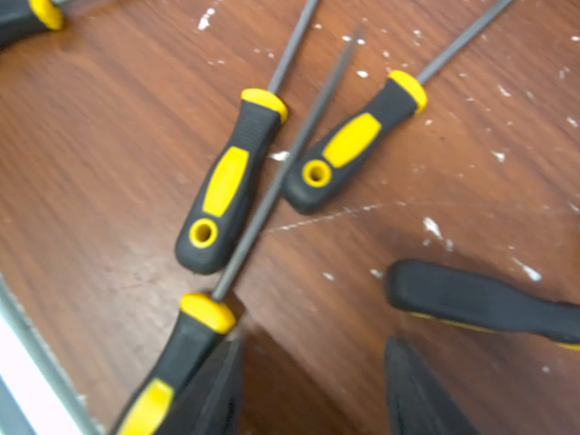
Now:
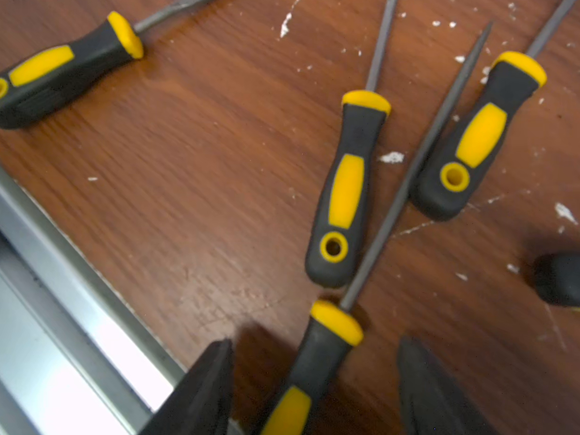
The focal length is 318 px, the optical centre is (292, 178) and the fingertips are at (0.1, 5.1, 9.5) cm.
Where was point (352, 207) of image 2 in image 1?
[229, 197]
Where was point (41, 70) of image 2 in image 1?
out of view
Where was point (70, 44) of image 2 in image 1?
out of view
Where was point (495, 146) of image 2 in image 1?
[364, 152]
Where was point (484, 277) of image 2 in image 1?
[348, 279]
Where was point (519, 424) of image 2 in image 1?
[357, 422]
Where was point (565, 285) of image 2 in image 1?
[401, 289]
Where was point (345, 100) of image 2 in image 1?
[243, 96]
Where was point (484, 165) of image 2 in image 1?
[351, 168]
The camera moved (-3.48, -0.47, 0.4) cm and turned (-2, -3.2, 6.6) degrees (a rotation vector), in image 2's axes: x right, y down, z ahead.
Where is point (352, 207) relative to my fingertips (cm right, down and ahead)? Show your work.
Match in image 1: (229, 197)
Lens distortion: small
Without the rotation = (229, 197) rotated by (2, 3.2, -6.6) degrees = (249, 192)
Parallax in x = 249 - 352 = -103 px
Pixels from centre = 249 - 292 = -43 px
Depth = (focal length * move right - pixels from centre * move ahead) / parallax = (318 * (-3.48) - (-43) * 0.4) / (-103) = (-1106.64 - (-17.2)) / (-103) = -1089.44 / (-103) = 10.6 cm
Right of the camera = (x - centre x) * depth / focal length = (352 - 292) * 10.6 / 318 = 2.0 cm
Down from the camera = (y - centre y) * depth / focal length = (207 - 178) * 10.6 / 318 = 1.0 cm
From the fingertips = (right, down, depth) - fingertips = (2.0, 1.0, 10.6) - (0.1, 5.1, 9.5) = (1.9, -4.1, 1.1) cm
Between the fingers? no
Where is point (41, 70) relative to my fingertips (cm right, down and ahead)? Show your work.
Match in image 1: out of view, so can't triangulate
Estimated depth: about 12.0 cm
Right of the camera: about -9.6 cm
Down from the camera: about -3.8 cm
From the fingertips = (right, down, depth) - fingertips = (-9.6, -3.8, 12.0) - (0.1, 5.1, 9.5) = (-9.7, -8.9, 2.5) cm
Between the fingers? no
